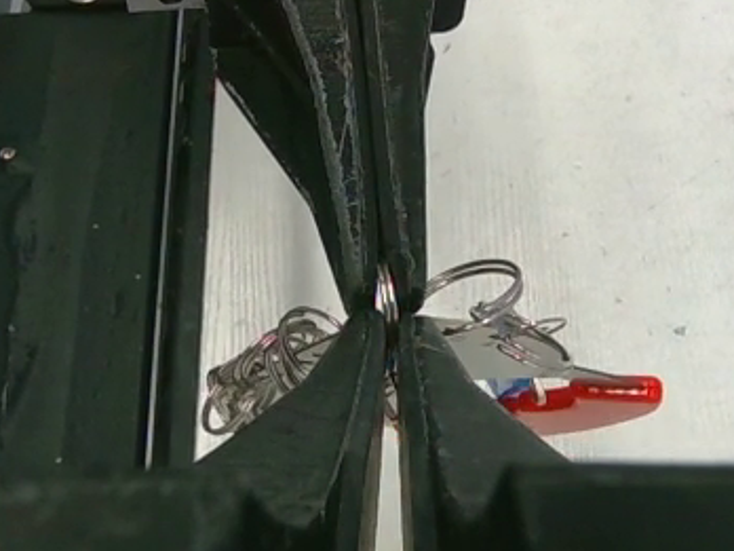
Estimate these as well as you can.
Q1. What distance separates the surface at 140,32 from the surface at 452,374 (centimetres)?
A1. Looks like 38.7 cm.

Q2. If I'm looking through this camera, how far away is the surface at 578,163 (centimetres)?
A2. Approximately 40.8 cm.

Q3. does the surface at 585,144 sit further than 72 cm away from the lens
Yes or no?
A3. no

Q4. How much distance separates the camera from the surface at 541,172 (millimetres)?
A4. The depth is 408 mm.

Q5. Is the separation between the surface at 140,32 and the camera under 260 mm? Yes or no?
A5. no

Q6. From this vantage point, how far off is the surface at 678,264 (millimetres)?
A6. Looks like 389 mm.

